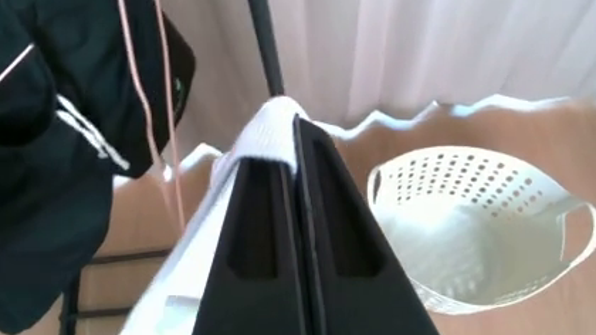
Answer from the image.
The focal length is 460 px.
The spot at (131, 251) lies at roughly 1.44 m from the camera.
Between the spot at (592, 295) and the spot at (131, 251), the distance is 1.31 m.
Along the camera's viewing axis, the spot at (200, 40) is 1.08 m out.
In camera coordinates, the spot at (510, 315) has a depth of 1.31 m.
The spot at (107, 165) appears at a camera distance of 0.70 m.
In camera coordinates, the spot at (579, 287) has a depth of 1.33 m.
The camera is separated from the spot at (592, 295) by 1.32 m.
